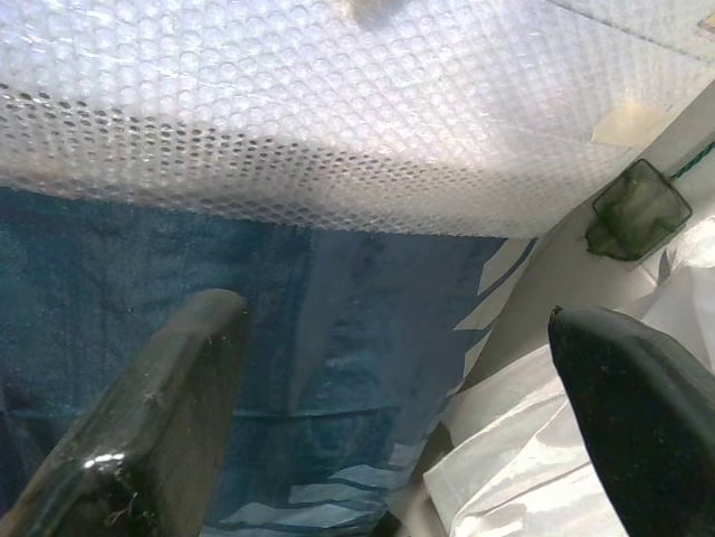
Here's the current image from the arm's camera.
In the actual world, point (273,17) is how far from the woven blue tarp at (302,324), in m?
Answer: Around 0.234 metres.
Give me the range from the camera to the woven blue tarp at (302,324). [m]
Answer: Depth: 0.371 metres.
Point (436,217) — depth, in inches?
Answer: Somewhere near 13.4 inches.
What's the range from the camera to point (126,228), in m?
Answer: Roughly 0.268 metres.
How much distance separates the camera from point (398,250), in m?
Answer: 0.354 metres from the camera.
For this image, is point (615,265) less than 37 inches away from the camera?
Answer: yes
